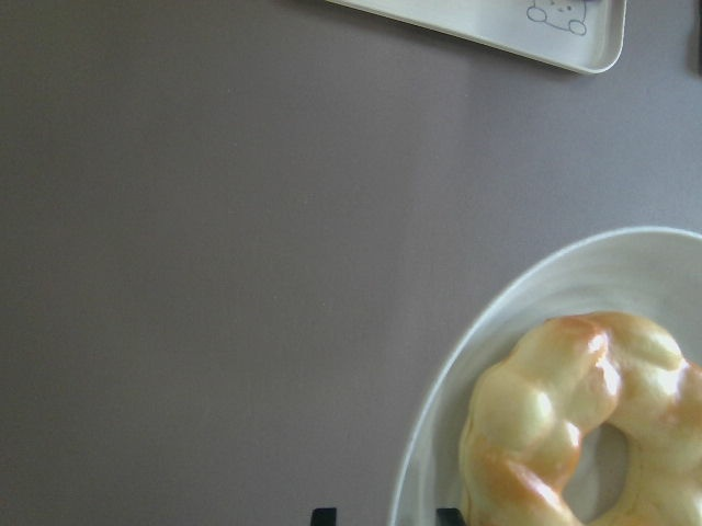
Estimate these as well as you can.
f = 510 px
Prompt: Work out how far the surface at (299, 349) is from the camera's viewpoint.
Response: 35.5 cm

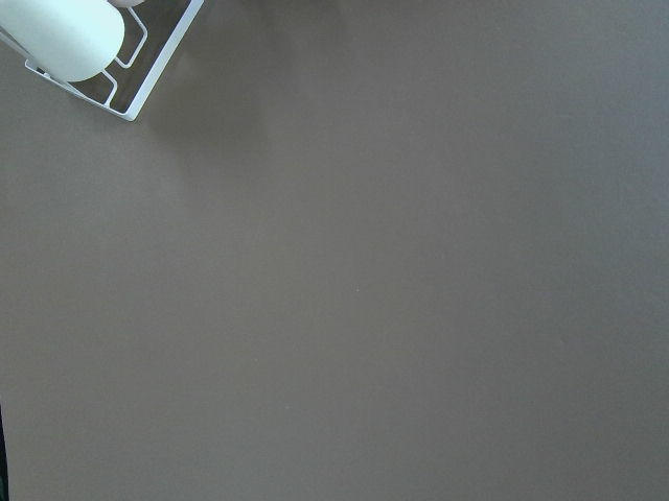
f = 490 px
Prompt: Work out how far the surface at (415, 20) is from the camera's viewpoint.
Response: 44.9 cm

